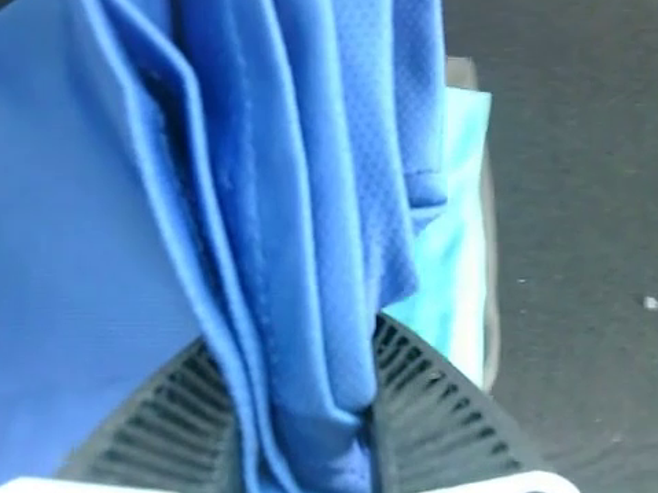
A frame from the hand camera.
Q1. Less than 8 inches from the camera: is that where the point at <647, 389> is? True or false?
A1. False.

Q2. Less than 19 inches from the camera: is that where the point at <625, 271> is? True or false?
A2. True.

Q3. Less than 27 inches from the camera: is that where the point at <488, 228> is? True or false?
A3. True.

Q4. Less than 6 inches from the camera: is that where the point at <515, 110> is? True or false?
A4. False.

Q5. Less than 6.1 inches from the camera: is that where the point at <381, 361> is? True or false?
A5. True.

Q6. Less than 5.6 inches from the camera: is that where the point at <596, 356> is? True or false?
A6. False.

